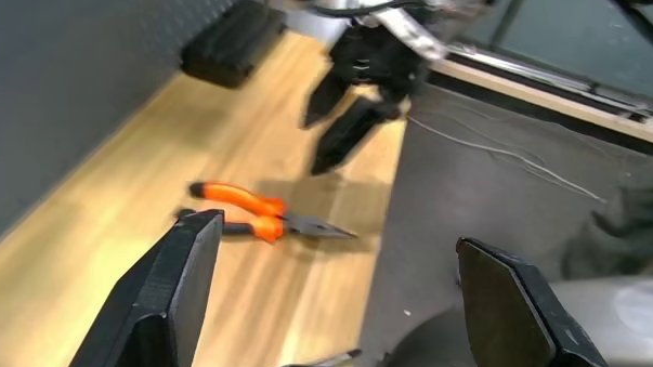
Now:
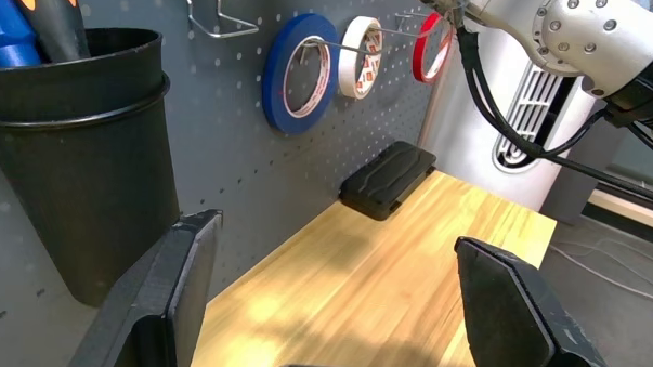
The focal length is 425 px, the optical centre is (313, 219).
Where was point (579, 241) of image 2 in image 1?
[428, 108]
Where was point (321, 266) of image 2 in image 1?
[172, 149]
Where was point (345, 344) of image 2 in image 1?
hidden
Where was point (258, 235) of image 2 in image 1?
[78, 117]
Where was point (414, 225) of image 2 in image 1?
[274, 91]
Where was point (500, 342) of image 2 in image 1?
on the gripper
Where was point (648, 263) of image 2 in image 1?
[482, 120]
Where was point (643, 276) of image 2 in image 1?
[479, 132]
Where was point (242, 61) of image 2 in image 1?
out of view
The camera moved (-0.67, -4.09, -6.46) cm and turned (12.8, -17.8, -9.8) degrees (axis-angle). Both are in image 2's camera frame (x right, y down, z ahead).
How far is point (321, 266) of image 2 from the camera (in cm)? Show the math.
Match in image 1: (172, 149)
Lens distortion: small
With the camera's turn undone = (172, 149) rotated by (-12.8, 17.8, 9.8) degrees = (315, 235)
Disparity in y = 235 - 266 = -31 px
Pixels from centre = 235 - 219 = 16 px
Depth = (focal length * move down - pixels from centre * move ahead) / disparity = (425 * (-4.09) - 16 * (-6.46)) / (-31) = (-1738.25 - (-103.36)) / (-31) = -1634.89 / (-31) = 52.7 cm
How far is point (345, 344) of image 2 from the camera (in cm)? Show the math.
Match in image 1: hidden, so can't triangulate
Estimated depth ≈ 43.6 cm
